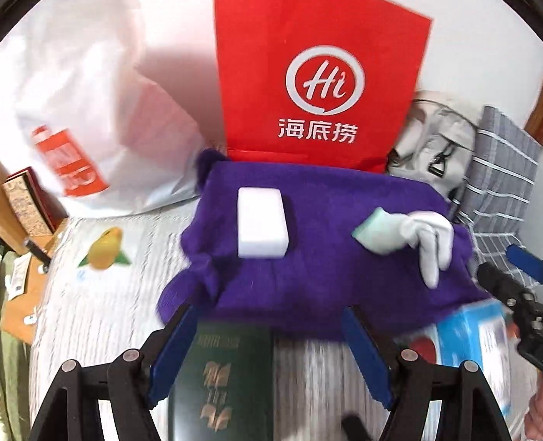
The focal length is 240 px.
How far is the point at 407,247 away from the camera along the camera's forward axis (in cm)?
27.2

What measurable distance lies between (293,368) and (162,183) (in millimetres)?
246

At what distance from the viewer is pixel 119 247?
0.255 meters

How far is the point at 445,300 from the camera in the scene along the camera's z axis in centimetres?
21.6

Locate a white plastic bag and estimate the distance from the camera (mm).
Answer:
(93, 113), 142 mm

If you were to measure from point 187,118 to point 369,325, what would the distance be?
10.88 inches

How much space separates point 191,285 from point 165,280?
0.060m

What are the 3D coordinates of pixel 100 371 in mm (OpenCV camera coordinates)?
(-62, 52, 55)

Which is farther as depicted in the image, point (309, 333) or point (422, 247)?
point (422, 247)

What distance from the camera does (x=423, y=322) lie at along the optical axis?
194 millimetres

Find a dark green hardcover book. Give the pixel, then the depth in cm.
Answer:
[224, 394], 12.5 cm

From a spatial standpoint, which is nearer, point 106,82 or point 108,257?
point 106,82

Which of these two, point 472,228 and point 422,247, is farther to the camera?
point 472,228

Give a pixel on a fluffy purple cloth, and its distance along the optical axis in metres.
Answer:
(324, 248), 0.268 metres

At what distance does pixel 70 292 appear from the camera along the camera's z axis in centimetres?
21.2

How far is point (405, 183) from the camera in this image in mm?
311

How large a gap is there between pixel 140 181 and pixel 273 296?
0.621 feet

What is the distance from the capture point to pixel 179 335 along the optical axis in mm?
83

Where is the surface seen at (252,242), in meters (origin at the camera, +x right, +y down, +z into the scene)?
(-0.018, 0.021, 0.231)

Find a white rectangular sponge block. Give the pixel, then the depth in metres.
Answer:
(261, 222), 0.244 metres

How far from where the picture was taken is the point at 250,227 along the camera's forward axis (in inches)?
9.39
